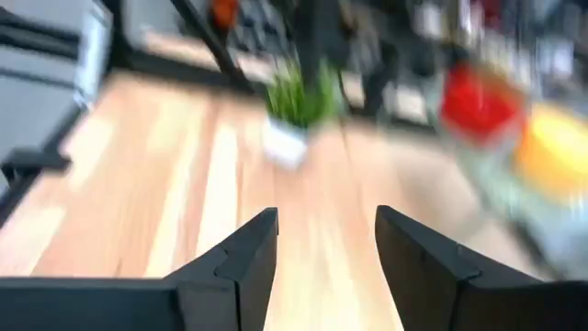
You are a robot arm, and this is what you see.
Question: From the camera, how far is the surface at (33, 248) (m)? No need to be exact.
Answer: The surface at (33, 248) sits about 0.29 m away.

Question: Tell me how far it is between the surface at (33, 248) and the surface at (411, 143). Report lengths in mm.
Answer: Roughly 641 mm.

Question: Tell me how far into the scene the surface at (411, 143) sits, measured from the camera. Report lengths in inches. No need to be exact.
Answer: The camera is 26 in from the surface at (411, 143).

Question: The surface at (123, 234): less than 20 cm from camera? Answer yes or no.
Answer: No.

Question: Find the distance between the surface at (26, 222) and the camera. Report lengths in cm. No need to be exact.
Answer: About 30 cm from the camera.

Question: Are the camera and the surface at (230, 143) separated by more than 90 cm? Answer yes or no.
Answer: No.

